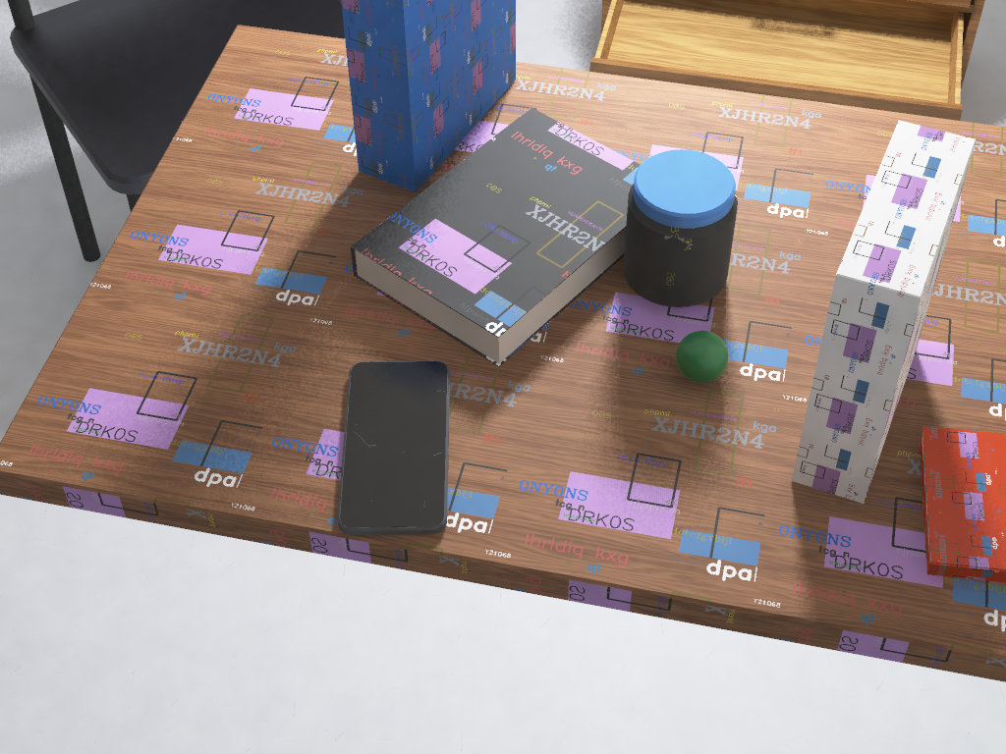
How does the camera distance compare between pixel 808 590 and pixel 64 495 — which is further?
pixel 64 495

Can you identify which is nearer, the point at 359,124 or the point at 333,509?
the point at 333,509

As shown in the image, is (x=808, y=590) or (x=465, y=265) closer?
(x=808, y=590)

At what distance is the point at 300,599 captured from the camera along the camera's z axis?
2102 millimetres

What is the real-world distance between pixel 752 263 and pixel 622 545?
30.5 cm

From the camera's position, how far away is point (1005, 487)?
3.575 feet

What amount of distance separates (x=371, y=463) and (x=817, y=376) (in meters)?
0.324

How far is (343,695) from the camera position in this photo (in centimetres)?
200.3

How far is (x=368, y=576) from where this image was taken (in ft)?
6.972

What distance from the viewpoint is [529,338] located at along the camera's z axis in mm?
1206

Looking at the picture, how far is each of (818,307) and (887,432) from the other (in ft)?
0.451

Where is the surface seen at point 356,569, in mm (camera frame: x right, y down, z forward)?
(-203, 267, 2133)

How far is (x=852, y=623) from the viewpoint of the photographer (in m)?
1.032

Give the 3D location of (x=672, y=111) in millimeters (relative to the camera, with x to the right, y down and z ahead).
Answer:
(153, -240, 1391)

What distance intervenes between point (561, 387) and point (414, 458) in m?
0.133

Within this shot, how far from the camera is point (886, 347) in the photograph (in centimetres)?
98.0

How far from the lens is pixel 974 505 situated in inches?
42.51
